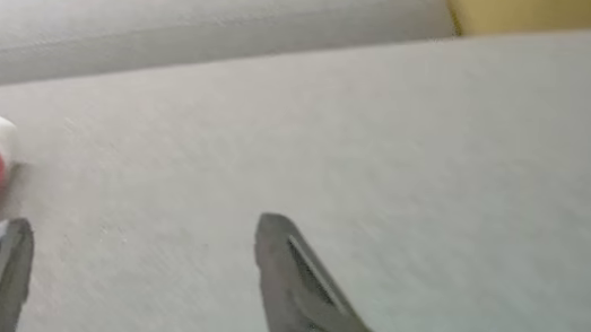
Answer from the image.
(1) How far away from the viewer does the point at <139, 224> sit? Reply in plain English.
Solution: The point at <139, 224> has a depth from the camera of 0.206 m.
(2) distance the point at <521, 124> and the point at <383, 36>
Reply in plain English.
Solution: The distance of the point at <521, 124> from the point at <383, 36> is about 0.278 m.
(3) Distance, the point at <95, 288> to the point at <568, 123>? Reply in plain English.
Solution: The distance separating the point at <95, 288> and the point at <568, 123> is roughly 0.200 m.
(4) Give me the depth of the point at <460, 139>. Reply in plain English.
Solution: Seen from the camera, the point at <460, 139> lies at a depth of 0.251 m.
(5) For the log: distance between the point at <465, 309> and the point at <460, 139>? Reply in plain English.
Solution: As the crow flies, the point at <465, 309> to the point at <460, 139> is 0.091 m.
